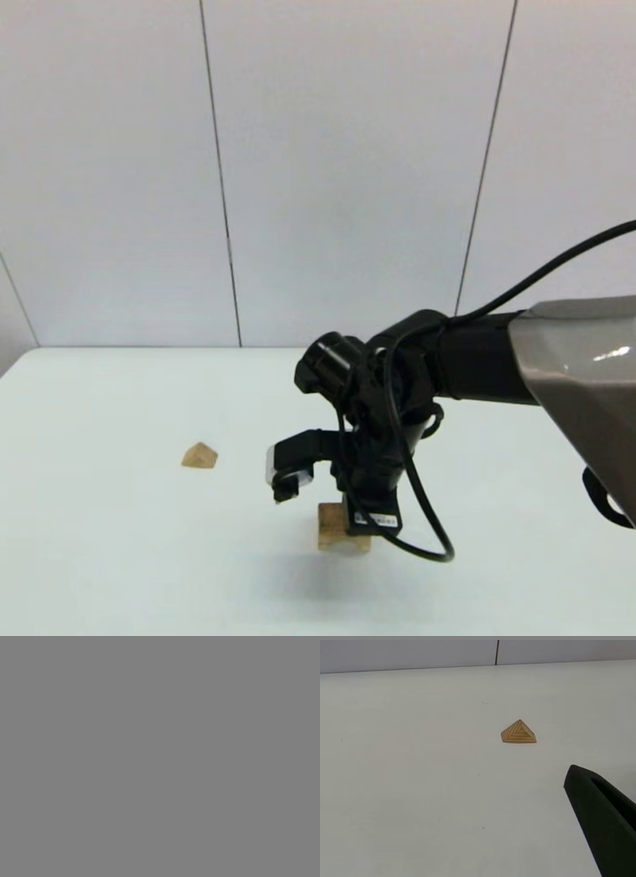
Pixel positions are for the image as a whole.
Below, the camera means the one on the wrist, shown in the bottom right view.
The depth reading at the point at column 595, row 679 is 70 centimeters.
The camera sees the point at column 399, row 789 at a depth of 42 centimeters.
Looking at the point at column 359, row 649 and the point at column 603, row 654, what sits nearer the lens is the point at column 359, row 649.
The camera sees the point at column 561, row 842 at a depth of 38 centimeters.
